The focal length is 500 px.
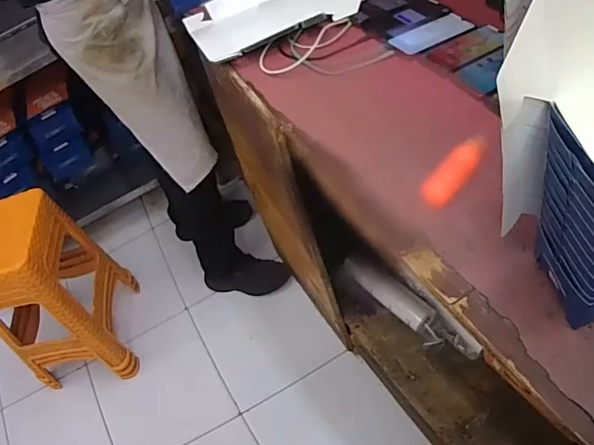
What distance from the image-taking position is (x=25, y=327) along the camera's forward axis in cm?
134.8

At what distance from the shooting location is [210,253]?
4.756 ft

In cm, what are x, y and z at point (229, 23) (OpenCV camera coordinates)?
(-15.0, -40.1, 96.6)

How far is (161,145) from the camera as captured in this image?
1.175m

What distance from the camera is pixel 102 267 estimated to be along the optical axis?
4.635ft

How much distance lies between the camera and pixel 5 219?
1162 mm

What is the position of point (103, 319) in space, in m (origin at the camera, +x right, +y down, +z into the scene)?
(-0.547, 0.280, 1.312)

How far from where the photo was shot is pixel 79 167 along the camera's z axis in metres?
1.676

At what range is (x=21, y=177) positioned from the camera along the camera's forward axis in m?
1.617

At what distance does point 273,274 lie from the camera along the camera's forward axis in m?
1.528

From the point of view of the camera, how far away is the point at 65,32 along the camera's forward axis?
991 millimetres

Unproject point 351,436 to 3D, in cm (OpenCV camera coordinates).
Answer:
(11.5, 54.0, 116.5)
